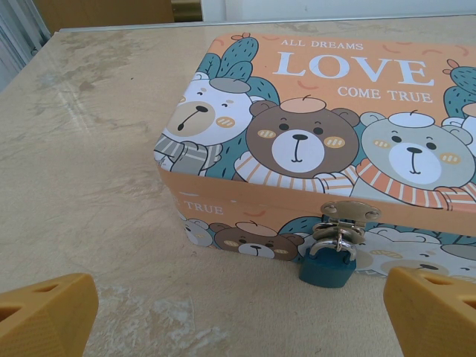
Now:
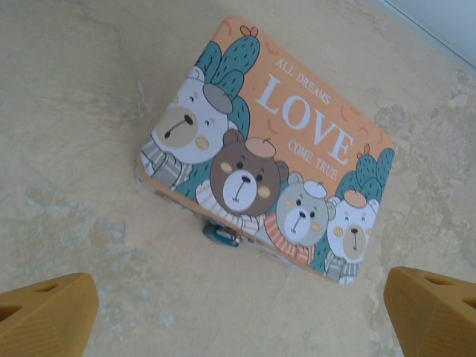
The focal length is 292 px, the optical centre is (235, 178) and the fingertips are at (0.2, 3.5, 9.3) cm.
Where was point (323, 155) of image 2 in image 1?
[393, 86]
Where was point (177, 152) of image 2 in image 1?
[197, 138]
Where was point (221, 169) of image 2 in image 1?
[260, 137]
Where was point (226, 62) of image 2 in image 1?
[227, 60]
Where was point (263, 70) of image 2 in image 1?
[270, 52]
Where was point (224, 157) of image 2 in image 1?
[259, 125]
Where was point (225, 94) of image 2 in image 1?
[236, 79]
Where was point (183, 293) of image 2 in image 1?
out of view
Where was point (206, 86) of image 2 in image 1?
[212, 81]
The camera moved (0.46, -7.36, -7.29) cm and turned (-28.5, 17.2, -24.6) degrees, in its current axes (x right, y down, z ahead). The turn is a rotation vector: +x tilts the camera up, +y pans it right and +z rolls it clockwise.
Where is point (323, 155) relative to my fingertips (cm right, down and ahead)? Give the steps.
Same point in image 1: (393, 86)
Lens distortion: small
With the camera's turn undone = (393, 86) rotated by (28.5, -17.2, 24.6) degrees = (376, -11)
Parallax in y = -11 - 155 = -166 px
Pixels from centre = -11 - 178 = -189 px
Depth = (focal length · move down - pixels from centre · move ahead) / parallax = (292 · (-7.36) - (-189) · (-7.29)) / (-166) = (-2149.12 - 1377.81) / (-166) = -3526.93 / (-166) = 21.2 cm
Right of the camera = (x - centre x) · depth / focal length = (323 - 235) · 21.2 / 292 = 6.4 cm
Down from the camera = (y - centre y) · depth / focal length = (155 - 178) · 21.2 / 292 = -1.7 cm
From the fingertips = (right, down, depth) - fingertips = (6.4, -1.7, 21.2) - (0.2, 3.5, 9.3) = (6.2, -5.2, 11.9) cm
Would closing now pinch that exact spot? no
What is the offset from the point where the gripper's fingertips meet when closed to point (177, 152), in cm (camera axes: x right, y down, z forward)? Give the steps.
Same point in image 1: (197, 138)
Lens distortion: small
With the camera's turn undone = (197, 138) rotated by (28.5, -17.2, 24.6) degrees = (147, -87)
Parallax in y = -87 - 152 = -239 px
Pixels from centre = -87 - 178 = -265 px
Depth = (focal length · move down - pixels from centre · move ahead) / parallax = (292 · (-7.36) - (-265) · (-7.29)) / (-239) = (-2149.12 - 1931.85) / (-239) = -4080.97 / (-239) = 17.1 cm
Right of the camera = (x - centre x) · depth / focal length = (177 - 235) · 17.1 / 292 = -3.4 cm
Down from the camera = (y - centre y) · depth / focal length = (152 - 178) · 17.1 / 292 = -1.5 cm
From the fingertips = (right, down, depth) - fingertips = (-3.4, -1.5, 17.1) - (0.2, 3.5, 9.3) = (-3.6, -5.0, 7.8) cm
Would closing now pinch that exact spot? no
